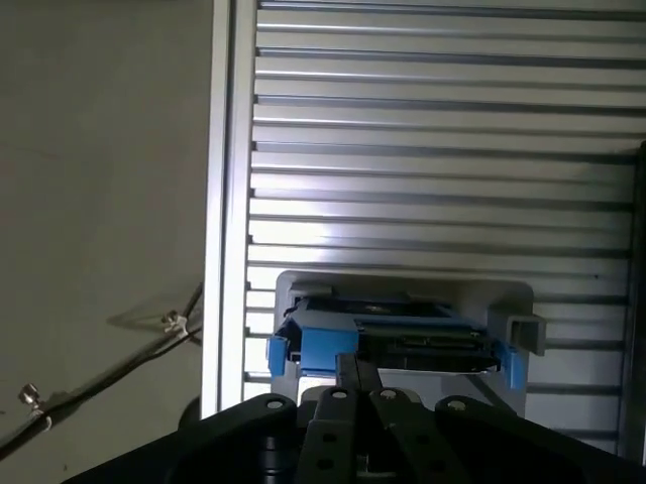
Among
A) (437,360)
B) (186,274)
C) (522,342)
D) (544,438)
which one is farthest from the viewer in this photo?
(186,274)

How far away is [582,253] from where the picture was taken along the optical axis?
341 millimetres

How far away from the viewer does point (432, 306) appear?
0.322 m

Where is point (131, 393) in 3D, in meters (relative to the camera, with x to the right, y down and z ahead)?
(-0.558, 0.428, 1.159)

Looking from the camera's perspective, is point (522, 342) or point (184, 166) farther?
point (184, 166)

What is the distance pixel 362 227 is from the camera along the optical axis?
34.4 cm

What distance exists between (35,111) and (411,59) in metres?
1.290

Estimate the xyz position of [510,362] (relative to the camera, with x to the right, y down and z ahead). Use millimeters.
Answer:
(86, 53, 183)

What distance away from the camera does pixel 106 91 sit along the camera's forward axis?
1.174 metres

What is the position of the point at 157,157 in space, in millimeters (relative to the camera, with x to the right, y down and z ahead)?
(-481, -263, 1164)

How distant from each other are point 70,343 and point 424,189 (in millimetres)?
1221

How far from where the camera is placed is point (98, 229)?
1.168 meters

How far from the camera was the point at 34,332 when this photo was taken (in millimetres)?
1176

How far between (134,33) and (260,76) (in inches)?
42.38

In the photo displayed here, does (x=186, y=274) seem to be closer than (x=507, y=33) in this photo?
No

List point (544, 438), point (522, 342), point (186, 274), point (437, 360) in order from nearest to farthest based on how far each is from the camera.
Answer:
1. point (544, 438)
2. point (437, 360)
3. point (522, 342)
4. point (186, 274)

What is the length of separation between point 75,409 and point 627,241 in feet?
4.537

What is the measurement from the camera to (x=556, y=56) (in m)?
0.340

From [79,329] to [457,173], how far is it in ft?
3.979

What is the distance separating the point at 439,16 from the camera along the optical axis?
1.118ft

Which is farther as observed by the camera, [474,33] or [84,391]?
[84,391]

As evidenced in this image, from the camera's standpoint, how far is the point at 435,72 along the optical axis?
13.44 inches

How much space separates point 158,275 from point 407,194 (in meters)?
0.990
